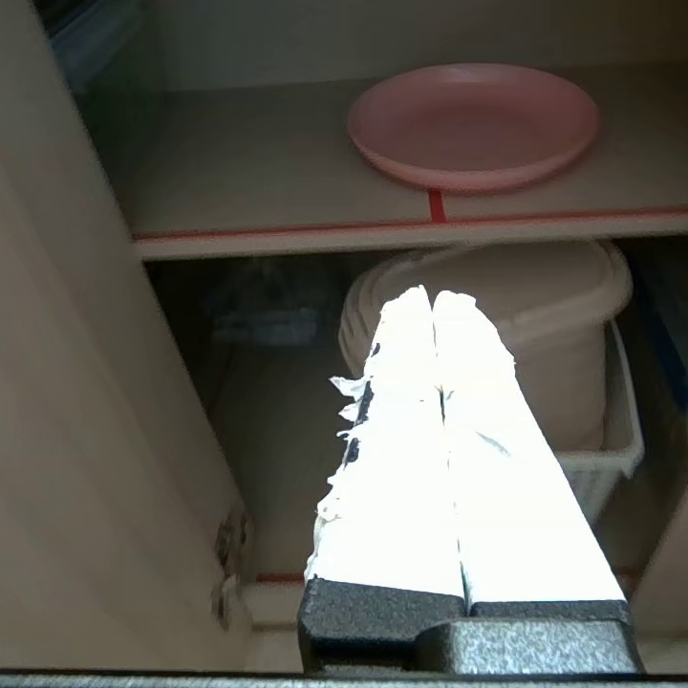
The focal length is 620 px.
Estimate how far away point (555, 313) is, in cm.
49.4
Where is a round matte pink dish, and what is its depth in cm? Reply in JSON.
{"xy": [465, 127], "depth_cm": 51.7}
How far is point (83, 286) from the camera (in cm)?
36.9
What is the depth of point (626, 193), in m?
0.44
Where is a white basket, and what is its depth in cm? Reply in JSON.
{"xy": [592, 469], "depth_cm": 55.4}
